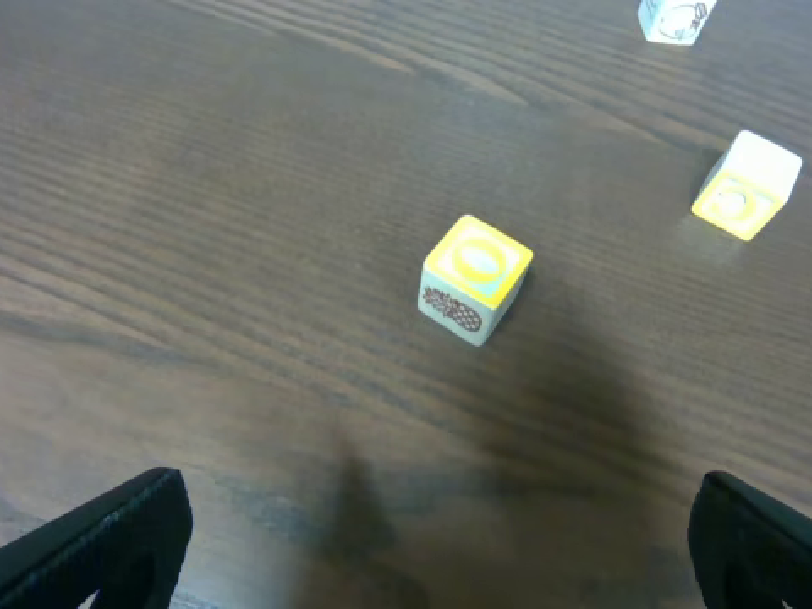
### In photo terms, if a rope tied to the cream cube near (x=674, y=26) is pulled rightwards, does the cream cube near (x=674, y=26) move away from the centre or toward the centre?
away from the centre

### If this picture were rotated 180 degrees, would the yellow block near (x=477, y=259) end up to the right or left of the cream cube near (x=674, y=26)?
right

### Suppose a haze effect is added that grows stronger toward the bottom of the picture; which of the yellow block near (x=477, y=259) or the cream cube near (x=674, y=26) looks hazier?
the yellow block

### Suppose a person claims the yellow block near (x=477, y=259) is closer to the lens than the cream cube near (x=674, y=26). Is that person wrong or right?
right

